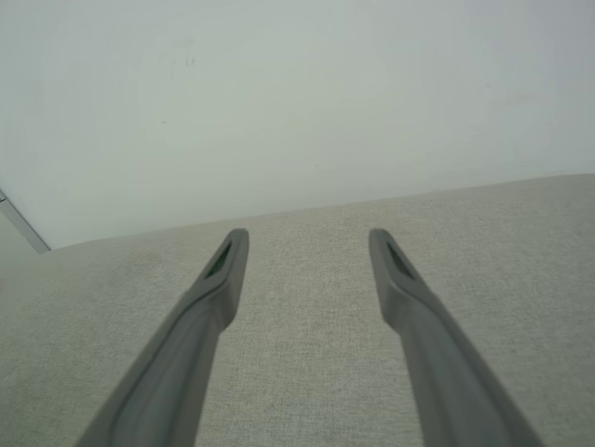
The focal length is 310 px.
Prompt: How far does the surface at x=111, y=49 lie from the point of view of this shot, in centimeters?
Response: 54.9 cm

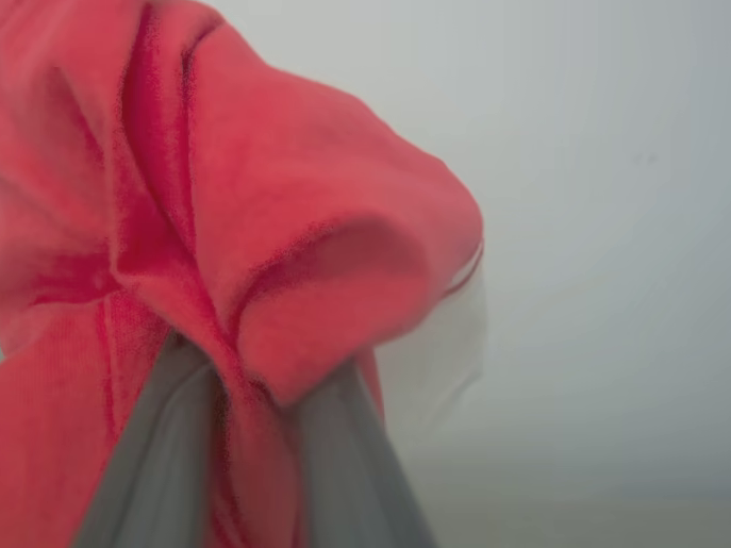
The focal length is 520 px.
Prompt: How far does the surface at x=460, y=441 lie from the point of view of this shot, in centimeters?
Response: 61.3 cm

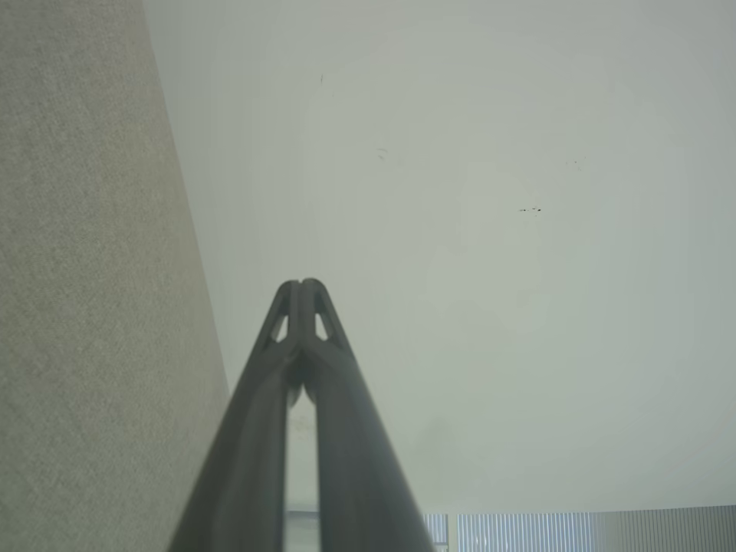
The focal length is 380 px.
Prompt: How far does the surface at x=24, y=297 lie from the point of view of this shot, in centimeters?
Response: 15.1 cm

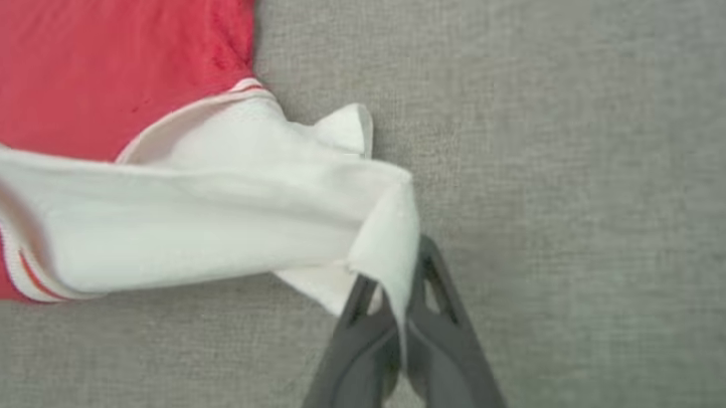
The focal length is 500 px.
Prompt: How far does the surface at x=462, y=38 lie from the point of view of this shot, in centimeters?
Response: 18.2 cm

